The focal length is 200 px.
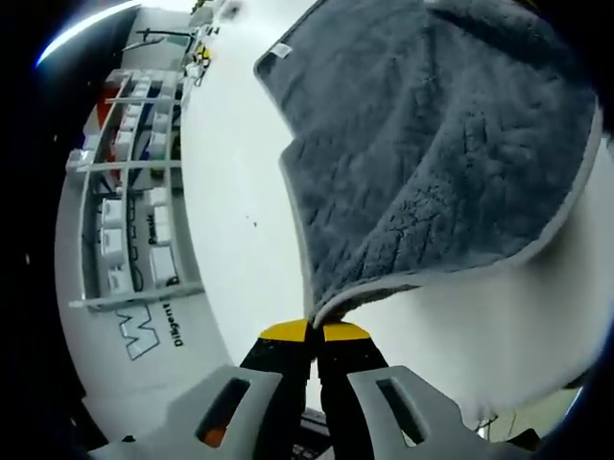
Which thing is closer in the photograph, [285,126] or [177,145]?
[285,126]

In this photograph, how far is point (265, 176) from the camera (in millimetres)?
379

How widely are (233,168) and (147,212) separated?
2.563 m

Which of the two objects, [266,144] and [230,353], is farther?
[230,353]

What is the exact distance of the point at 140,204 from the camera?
203.9 centimetres

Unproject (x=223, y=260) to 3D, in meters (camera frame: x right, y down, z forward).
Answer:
(-0.267, 0.092, 0.576)

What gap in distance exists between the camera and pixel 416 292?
0.670 feet

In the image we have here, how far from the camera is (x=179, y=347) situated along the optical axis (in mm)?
1663

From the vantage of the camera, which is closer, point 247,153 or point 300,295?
point 300,295

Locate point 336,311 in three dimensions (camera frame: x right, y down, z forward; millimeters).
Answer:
(13, 43, 101)

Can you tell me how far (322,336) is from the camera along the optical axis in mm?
86

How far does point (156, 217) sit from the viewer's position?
186.7 cm

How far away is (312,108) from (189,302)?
8.195ft

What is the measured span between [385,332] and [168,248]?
91.35 inches

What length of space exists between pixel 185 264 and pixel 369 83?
257.6cm

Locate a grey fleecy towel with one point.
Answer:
[432, 145]

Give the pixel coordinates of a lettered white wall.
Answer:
[143, 331]

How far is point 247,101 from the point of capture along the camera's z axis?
0.416 m

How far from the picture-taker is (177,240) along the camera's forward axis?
219.1 centimetres

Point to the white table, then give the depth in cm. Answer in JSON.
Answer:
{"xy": [230, 172], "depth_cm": 48.8}
